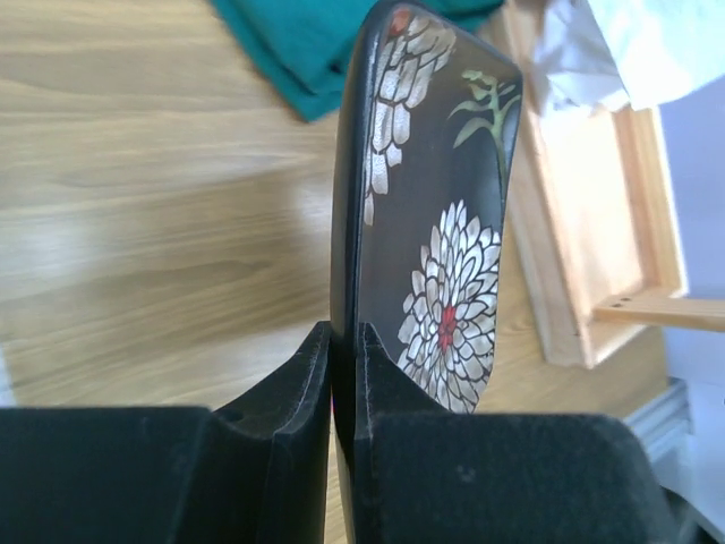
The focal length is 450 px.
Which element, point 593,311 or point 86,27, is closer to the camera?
point 86,27

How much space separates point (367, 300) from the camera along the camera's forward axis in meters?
0.165

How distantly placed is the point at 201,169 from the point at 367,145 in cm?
24.5

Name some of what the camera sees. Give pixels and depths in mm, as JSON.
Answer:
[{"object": "glossy black square floral plate", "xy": [436, 227], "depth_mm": 202}]

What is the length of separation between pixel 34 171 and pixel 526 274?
0.453 m

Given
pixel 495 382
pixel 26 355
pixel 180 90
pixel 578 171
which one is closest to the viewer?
pixel 26 355

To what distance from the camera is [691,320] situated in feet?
1.509

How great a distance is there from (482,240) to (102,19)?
287 mm

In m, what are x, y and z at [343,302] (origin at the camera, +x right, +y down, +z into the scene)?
(-0.006, 0.007, 0.120)

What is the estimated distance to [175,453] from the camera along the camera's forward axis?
0.032 m

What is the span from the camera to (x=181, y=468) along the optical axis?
0.102 feet

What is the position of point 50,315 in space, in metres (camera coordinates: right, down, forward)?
(-0.201, 0.024, 0.281)

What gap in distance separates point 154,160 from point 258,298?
124 mm

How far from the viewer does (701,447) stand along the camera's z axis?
2.263 ft

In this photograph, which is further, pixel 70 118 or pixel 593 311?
pixel 593 311

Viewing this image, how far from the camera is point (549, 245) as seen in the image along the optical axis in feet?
1.503

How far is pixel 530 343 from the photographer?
0.508 m

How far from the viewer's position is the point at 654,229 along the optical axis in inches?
22.96
